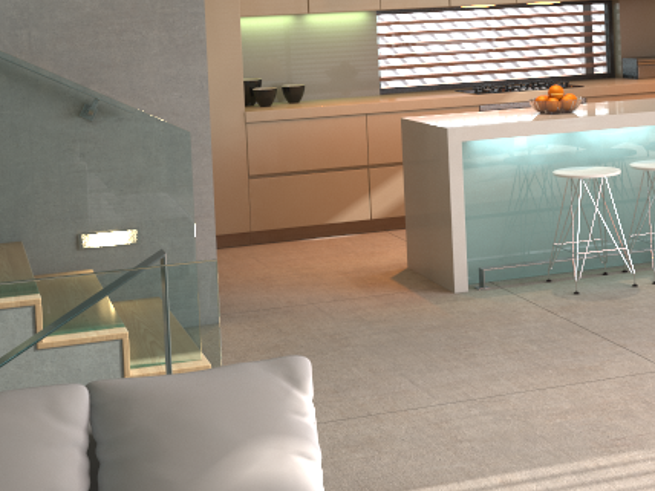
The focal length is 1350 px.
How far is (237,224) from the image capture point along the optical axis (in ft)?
30.1

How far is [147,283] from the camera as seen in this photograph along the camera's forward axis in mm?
3480

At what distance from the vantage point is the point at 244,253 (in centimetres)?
899

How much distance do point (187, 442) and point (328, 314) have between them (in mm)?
4316

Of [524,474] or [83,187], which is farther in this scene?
[83,187]

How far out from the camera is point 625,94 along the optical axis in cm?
978

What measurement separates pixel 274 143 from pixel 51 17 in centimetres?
273

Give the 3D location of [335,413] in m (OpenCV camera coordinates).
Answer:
(0.04, 0.65, 5.50)

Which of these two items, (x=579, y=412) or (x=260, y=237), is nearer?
(x=579, y=412)

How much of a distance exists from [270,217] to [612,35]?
3.27m

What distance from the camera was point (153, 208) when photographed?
560 cm

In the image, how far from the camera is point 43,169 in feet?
17.9

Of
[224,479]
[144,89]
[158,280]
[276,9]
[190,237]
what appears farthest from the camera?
[276,9]

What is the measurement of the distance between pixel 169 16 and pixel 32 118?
5.16 ft

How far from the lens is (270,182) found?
9185 millimetres

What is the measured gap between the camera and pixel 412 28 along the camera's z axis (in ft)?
33.1

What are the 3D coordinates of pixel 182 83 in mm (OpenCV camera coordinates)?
(-733, -819, 6878)

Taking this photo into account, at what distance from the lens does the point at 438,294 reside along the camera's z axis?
7451 millimetres

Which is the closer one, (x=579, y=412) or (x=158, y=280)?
(x=158, y=280)

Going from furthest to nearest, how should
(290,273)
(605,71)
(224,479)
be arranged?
(605,71) > (290,273) > (224,479)

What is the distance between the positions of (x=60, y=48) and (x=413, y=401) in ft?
8.37

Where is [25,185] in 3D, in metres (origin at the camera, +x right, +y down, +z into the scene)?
(-1.18, -0.24, 5.45)

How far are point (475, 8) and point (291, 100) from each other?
66.5 inches
